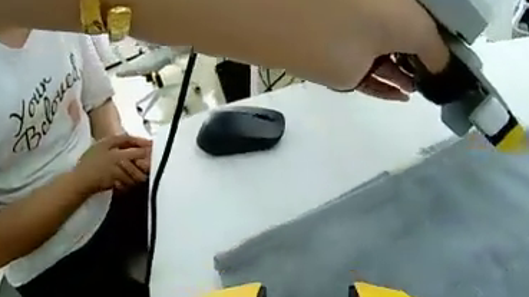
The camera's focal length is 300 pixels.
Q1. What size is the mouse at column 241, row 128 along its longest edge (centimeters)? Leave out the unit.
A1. 9

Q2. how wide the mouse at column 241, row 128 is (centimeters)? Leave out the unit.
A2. 5

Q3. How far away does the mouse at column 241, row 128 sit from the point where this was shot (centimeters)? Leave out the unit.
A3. 31

